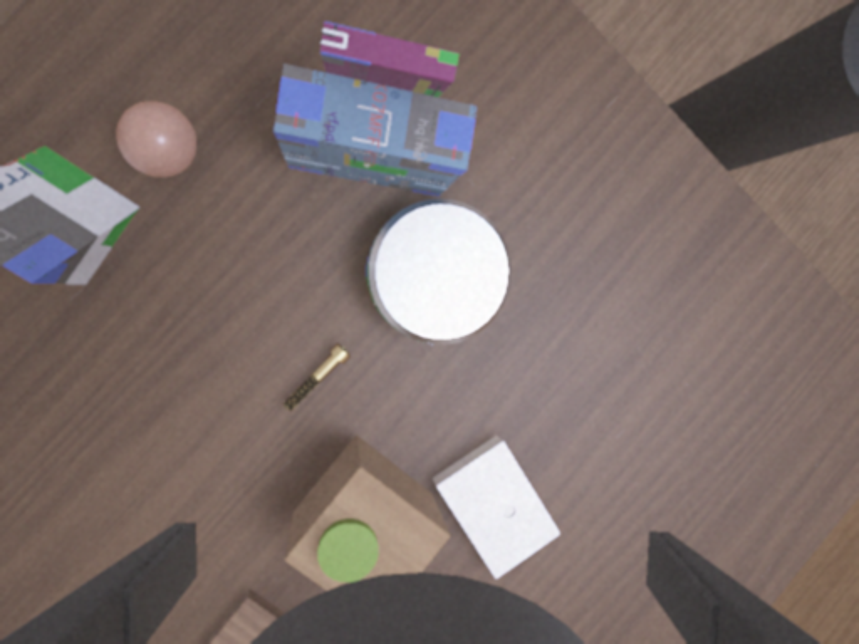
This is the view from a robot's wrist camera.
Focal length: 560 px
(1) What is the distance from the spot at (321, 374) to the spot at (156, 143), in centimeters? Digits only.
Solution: 15.5
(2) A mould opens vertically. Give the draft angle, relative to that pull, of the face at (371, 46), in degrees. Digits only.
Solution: 80
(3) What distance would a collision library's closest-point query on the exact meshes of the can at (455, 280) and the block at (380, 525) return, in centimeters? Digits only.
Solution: 7.1
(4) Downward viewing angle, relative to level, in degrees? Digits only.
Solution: 80
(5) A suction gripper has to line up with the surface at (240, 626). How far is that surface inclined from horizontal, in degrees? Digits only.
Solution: 1
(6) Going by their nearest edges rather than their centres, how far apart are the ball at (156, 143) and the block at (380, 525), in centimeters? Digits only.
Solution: 18.6
